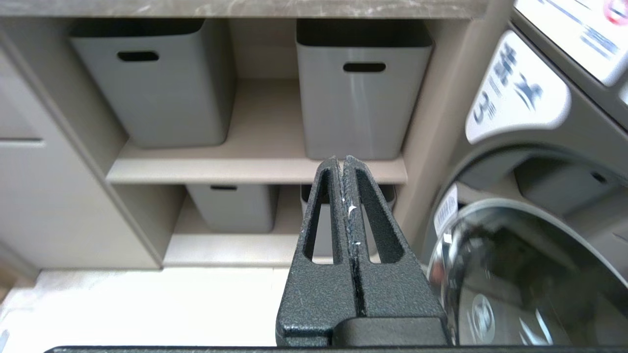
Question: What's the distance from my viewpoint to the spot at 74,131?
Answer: Maybe 66.0 centimeters.

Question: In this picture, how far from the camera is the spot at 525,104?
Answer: 33.9 centimeters.

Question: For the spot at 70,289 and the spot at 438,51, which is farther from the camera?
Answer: Probably the spot at 70,289.

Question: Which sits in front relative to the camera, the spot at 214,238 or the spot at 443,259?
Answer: the spot at 443,259

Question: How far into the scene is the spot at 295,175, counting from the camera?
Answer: 76.6 centimeters or so.

